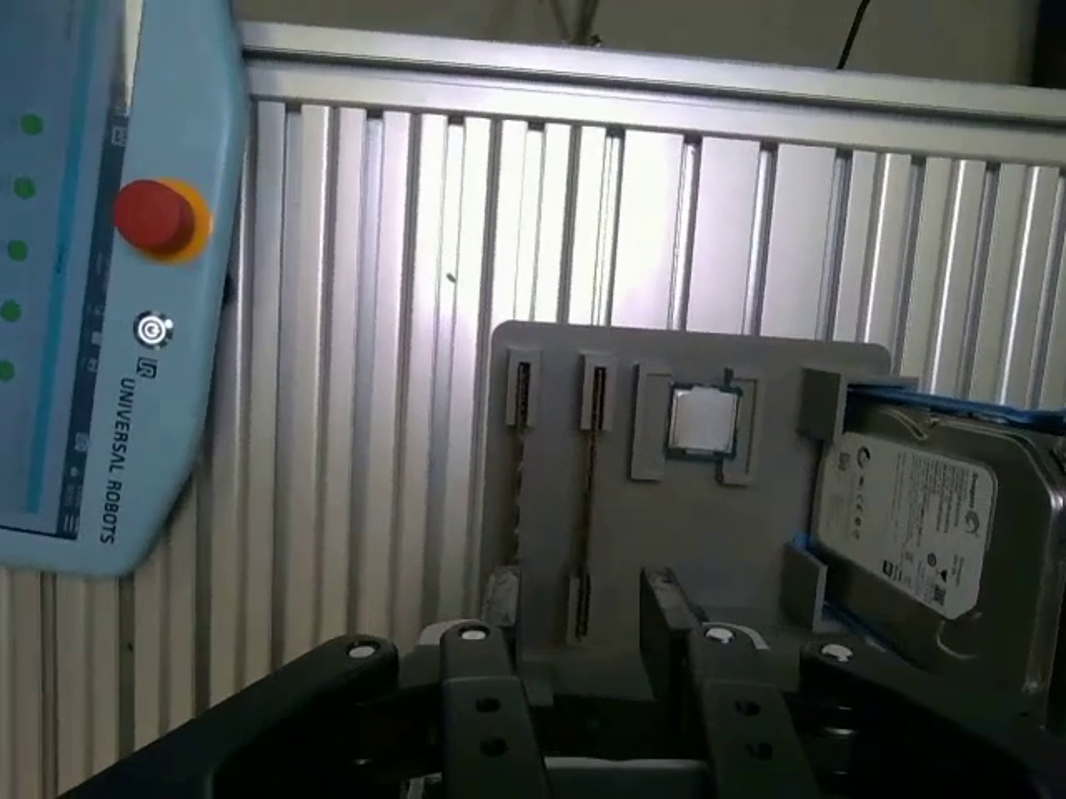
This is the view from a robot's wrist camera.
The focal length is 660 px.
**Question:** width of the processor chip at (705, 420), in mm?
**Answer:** Roughly 33 mm.

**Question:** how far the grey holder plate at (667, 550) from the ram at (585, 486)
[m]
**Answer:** Roughly 0.055 m in a straight line.

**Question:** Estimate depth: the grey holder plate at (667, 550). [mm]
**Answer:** The camera is 343 mm from the grey holder plate at (667, 550).

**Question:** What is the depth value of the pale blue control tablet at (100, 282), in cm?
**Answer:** Close to 29.5 cm.

